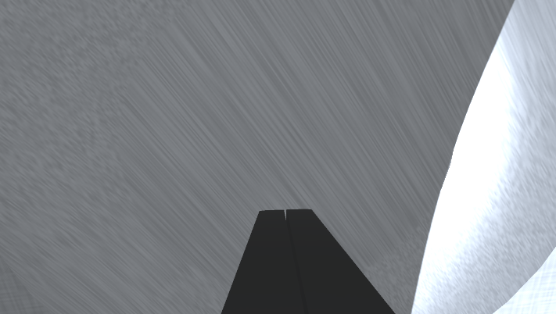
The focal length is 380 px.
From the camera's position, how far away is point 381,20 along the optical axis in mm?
140

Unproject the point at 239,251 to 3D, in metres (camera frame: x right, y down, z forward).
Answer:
(-0.017, 0.042, 0.170)

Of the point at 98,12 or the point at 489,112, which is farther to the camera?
the point at 489,112

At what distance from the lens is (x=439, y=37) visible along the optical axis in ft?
0.473

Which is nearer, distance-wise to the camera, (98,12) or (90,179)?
(98,12)

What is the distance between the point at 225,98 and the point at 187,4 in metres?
0.035

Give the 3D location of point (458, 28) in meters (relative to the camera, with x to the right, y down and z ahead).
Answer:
(0.064, -0.046, 0.142)

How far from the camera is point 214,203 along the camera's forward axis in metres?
0.160

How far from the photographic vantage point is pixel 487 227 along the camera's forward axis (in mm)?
170

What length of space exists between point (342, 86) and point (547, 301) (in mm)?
164

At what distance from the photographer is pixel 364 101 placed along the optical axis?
0.151 metres

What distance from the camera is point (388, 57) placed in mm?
145

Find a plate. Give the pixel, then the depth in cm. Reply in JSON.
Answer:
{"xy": [270, 108], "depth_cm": 14.8}

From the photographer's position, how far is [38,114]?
13.0 cm

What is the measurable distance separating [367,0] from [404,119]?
4.8 centimetres

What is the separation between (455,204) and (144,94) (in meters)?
0.136

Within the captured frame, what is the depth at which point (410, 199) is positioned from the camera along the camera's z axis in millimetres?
170
